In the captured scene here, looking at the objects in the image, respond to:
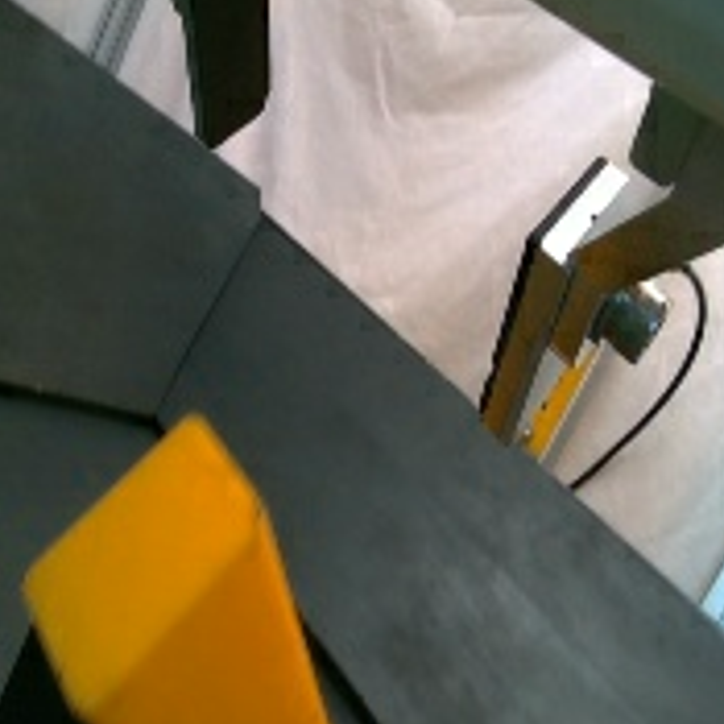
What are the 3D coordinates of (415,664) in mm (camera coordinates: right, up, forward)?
(33, -141, 403)

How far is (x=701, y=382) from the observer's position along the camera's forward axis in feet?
1.791

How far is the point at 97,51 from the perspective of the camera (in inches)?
36.36

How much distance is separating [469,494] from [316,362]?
0.153 metres

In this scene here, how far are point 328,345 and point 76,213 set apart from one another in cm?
21.6

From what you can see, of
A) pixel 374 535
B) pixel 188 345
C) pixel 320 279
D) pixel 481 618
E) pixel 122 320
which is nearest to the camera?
pixel 481 618

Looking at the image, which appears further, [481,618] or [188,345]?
[188,345]

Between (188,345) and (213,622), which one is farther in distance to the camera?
(188,345)

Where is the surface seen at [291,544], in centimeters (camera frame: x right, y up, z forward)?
(-4.9, -9.5, 44.7)

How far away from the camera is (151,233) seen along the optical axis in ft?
1.708

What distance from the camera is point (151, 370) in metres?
0.505

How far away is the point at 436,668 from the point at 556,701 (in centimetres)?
7.2

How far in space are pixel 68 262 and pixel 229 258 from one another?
18.1 cm

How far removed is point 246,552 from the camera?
5.64 inches

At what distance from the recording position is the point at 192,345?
549 mm

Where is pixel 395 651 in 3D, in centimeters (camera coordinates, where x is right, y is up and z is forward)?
(2.0, -13.6, 40.7)

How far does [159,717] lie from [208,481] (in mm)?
43

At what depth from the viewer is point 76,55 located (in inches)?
18.68

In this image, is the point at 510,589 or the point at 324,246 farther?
the point at 324,246

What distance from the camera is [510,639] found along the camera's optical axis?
0.417 meters

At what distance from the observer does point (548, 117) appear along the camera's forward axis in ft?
2.172

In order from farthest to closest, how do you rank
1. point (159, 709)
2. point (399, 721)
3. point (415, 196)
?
point (415, 196) > point (399, 721) > point (159, 709)

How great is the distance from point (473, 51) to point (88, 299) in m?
0.473
